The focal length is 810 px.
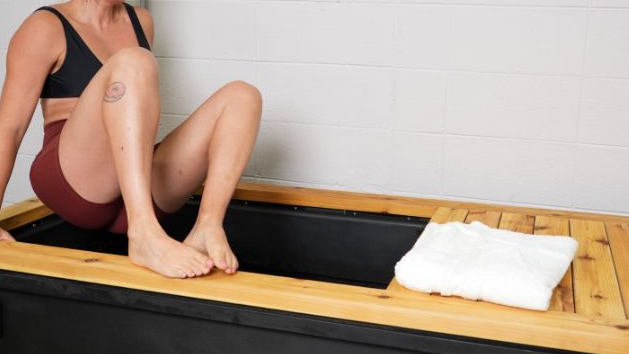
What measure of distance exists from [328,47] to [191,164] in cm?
66

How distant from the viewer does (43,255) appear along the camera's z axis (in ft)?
6.03

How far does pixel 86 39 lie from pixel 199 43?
54 centimetres

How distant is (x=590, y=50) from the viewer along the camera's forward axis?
222 centimetres

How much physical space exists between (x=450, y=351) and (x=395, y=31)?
3.87ft

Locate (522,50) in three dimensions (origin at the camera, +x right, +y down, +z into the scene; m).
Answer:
(0.59, -0.36, 2.28)

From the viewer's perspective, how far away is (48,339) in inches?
72.8

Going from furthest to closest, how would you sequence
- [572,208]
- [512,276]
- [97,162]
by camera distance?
[572,208] → [97,162] → [512,276]

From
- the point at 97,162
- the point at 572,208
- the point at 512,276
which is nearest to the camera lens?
the point at 512,276

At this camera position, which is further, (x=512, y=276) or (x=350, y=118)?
(x=350, y=118)

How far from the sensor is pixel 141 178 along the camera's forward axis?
5.97 ft

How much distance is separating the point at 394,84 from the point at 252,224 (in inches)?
23.6

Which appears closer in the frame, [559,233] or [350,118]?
[559,233]

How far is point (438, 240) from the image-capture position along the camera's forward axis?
182 cm

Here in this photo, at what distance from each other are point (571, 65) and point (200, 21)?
1167 mm

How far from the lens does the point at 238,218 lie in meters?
2.45

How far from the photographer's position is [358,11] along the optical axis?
243 cm

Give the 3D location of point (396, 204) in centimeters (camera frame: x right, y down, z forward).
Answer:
(23, 8, 231)

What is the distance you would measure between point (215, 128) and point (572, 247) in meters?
0.90

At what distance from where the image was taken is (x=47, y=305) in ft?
6.03

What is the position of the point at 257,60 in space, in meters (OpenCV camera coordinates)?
(-0.18, -0.37, 2.59)

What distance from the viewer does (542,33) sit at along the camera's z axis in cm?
225

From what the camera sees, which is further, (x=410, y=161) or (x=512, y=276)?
(x=410, y=161)
